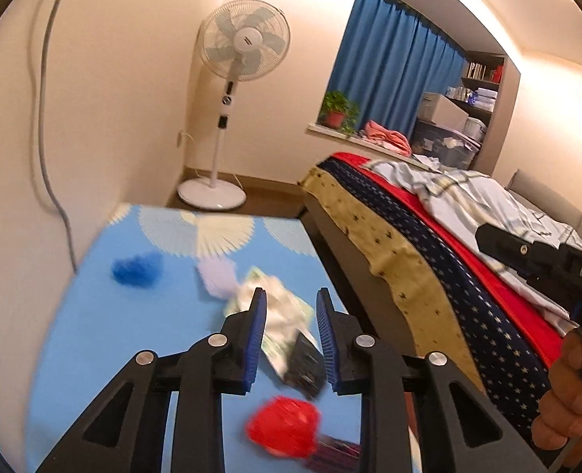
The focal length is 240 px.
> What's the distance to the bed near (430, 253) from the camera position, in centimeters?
50.8
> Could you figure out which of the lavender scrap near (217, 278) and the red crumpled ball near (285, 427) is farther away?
lavender scrap
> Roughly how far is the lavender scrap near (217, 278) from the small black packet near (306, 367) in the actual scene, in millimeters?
200
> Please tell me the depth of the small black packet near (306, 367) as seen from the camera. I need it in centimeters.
27.3
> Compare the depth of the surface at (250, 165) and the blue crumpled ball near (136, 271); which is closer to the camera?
blue crumpled ball near (136, 271)
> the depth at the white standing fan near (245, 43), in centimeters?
80.9
